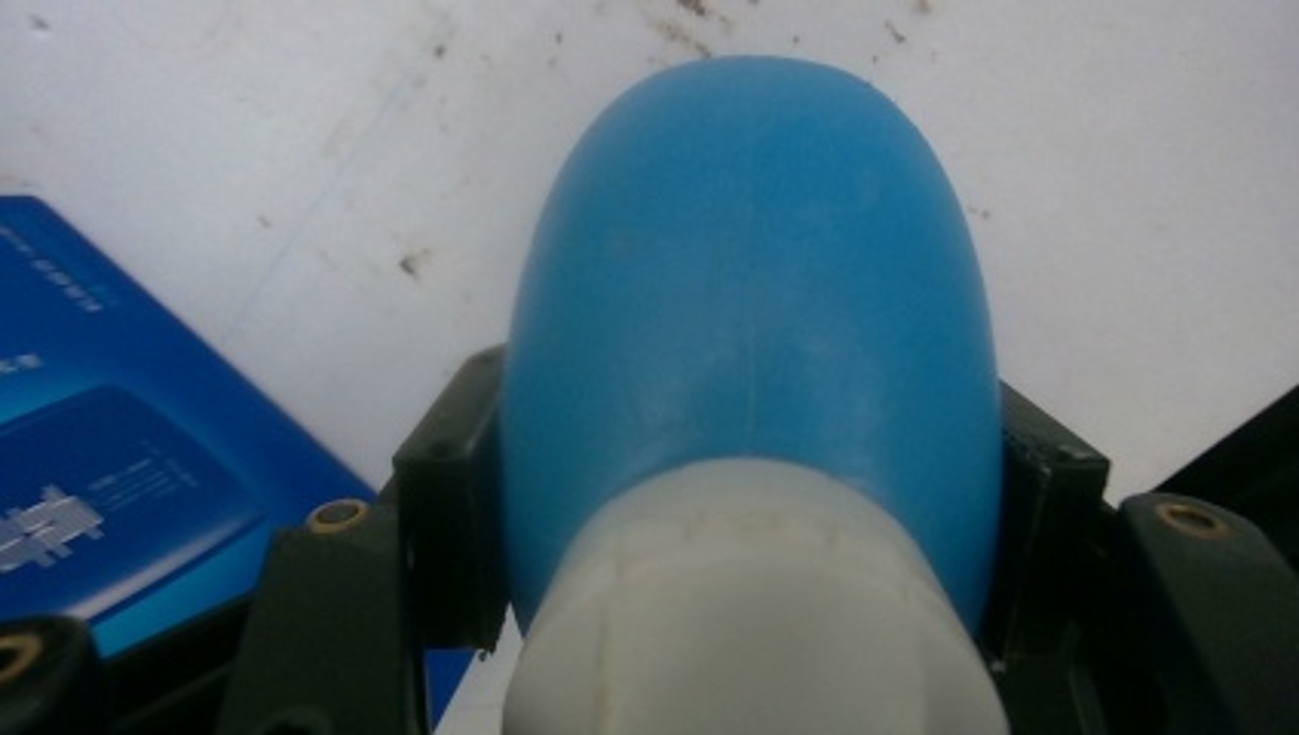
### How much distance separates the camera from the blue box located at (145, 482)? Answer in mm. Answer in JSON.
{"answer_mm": 204}

